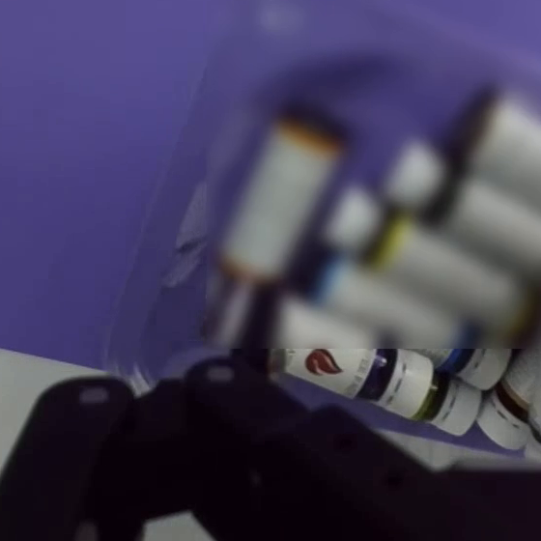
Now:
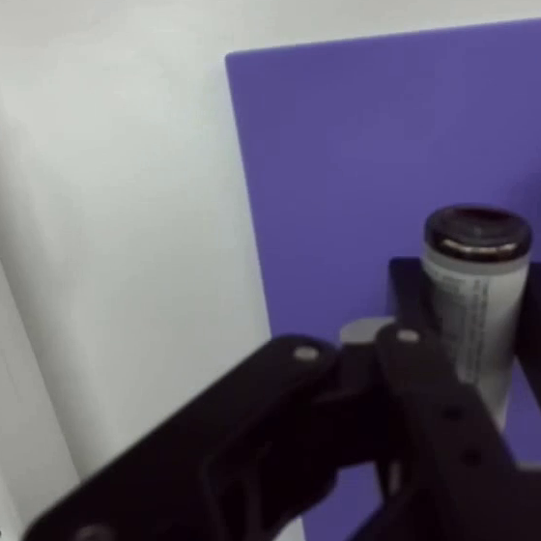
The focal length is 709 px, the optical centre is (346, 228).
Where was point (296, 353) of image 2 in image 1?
on the gripper
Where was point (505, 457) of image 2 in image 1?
on the gripper
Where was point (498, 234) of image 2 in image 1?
moved
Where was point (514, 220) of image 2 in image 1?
moved
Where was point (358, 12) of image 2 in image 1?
out of view
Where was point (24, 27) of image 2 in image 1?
out of view
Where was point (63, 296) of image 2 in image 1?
out of view
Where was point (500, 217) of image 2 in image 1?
moved
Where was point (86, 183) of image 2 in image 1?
out of view
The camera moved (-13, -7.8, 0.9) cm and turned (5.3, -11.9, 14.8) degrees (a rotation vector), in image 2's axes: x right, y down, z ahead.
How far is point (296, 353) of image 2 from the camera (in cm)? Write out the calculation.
In image 1: it moves with the camera, so can't triangulate
Depth by eye ≈ 11.9 cm
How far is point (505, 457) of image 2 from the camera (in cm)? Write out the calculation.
In image 1: it moves with the camera, so can't triangulate
Depth by eye ≈ 9.0 cm
